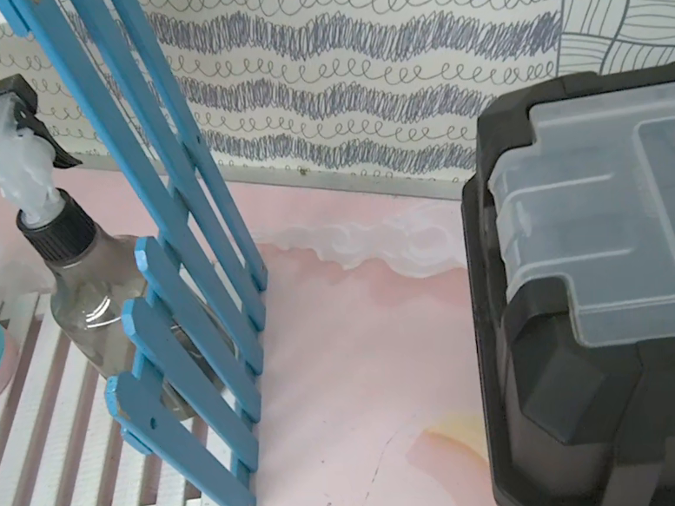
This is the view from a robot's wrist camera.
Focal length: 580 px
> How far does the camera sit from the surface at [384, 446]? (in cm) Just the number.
38.6
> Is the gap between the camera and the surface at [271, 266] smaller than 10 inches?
nope
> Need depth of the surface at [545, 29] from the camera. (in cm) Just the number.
41.7
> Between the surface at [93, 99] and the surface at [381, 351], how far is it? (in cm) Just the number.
24.6
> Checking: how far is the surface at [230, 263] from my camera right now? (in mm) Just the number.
421
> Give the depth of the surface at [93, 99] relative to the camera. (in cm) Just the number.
28.0
